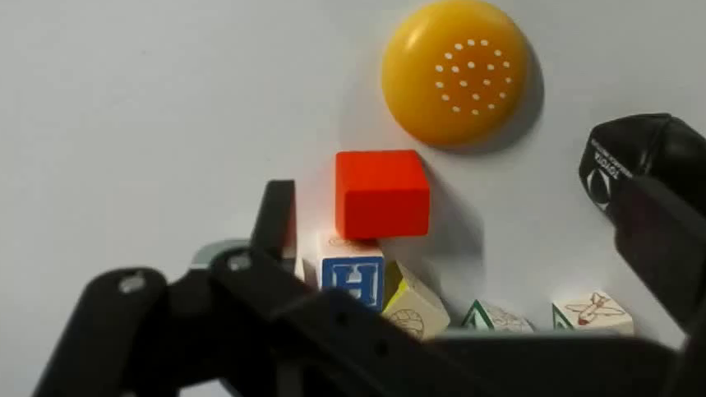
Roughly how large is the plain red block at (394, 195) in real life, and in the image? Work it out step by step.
True size ≈ 4.3 cm
Opposite edges: (335, 197), (430, 194)
Apparent size = sqrt((430 - 335)^2 + (197 - 194)^2) = 95 px
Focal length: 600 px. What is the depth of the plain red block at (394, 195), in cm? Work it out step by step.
Distance from the camera = focal length * true size / apparent size = 600 * 4.3 / 95 = 27.2 cm
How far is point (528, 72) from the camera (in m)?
0.29
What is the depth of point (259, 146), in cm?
29.2
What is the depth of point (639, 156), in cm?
26.8
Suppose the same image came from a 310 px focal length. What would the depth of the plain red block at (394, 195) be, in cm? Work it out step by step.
Distance from the camera = focal length * true size / apparent size = 310 * 4.3 / 95 = 14.0 cm
